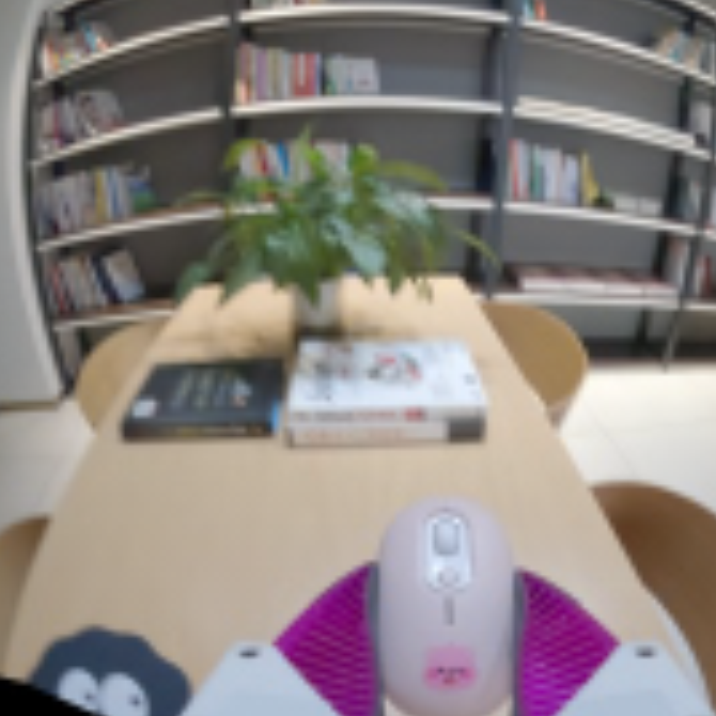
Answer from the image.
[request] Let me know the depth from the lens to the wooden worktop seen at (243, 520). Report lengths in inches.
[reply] about 19.8 inches
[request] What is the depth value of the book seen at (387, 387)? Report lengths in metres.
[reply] about 0.647 metres
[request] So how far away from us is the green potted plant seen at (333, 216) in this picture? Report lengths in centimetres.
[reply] about 63.3 centimetres
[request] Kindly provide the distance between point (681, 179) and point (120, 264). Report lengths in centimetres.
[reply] about 288.7 centimetres
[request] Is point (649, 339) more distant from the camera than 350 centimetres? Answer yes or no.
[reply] no
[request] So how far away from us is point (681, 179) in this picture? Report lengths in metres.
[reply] about 1.897 metres
